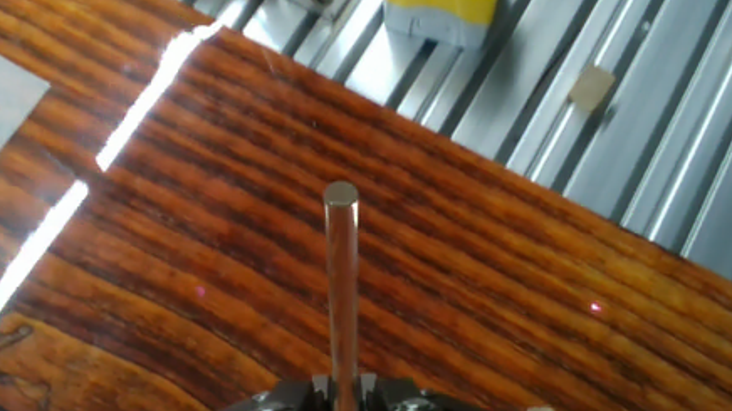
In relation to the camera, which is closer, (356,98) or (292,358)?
(292,358)

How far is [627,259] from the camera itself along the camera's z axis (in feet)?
1.516

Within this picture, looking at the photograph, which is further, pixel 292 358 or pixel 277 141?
pixel 277 141

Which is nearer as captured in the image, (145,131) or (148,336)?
(148,336)

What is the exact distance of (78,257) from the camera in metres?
0.458

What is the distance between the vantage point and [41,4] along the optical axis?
0.507 m

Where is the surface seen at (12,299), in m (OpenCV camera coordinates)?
(-0.209, 0.056, 0.451)

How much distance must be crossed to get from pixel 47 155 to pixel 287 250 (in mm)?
165

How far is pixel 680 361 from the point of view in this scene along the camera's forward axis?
17.54 inches

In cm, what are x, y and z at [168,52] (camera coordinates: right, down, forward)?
(-13.0, -10.1, 49.7)

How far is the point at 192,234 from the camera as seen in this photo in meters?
0.463

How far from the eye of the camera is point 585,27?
507 mm

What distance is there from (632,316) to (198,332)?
25.5 centimetres

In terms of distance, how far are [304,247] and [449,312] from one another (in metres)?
0.095

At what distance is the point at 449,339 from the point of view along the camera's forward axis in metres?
0.447

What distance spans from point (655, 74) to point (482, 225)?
15.7cm

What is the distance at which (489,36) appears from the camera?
19.85 inches

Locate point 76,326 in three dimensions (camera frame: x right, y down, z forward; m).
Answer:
(-0.170, 0.071, 0.447)

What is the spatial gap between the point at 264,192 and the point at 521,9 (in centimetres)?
21.3

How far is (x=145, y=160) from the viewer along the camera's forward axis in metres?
0.476

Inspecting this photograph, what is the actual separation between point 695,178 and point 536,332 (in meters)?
0.144
